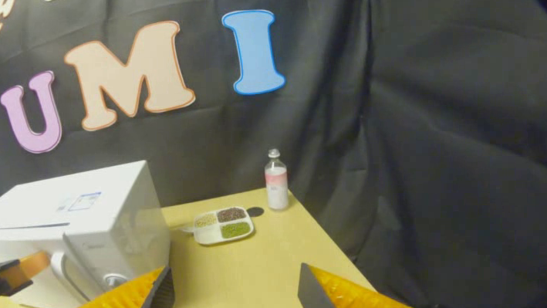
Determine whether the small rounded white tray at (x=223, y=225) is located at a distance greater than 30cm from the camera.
Yes
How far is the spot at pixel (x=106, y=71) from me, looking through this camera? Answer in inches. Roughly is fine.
22in
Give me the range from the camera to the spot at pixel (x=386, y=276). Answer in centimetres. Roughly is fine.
83cm
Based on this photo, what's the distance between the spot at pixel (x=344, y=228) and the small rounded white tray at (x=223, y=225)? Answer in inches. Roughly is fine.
22in
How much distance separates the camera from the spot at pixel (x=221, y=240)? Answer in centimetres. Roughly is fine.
55cm
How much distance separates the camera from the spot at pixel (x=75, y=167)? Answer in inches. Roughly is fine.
24in
